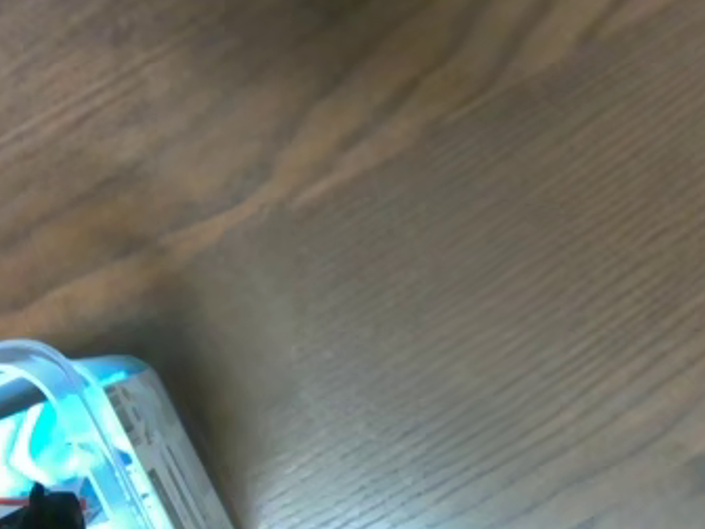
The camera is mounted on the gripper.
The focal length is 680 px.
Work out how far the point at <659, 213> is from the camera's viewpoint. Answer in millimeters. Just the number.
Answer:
286
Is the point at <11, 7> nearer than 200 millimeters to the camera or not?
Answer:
Nope
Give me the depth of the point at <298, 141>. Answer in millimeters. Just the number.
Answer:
298
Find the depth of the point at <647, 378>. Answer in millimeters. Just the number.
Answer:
283
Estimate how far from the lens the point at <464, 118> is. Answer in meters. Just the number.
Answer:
0.294
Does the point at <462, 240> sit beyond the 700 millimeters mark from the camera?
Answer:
Nope
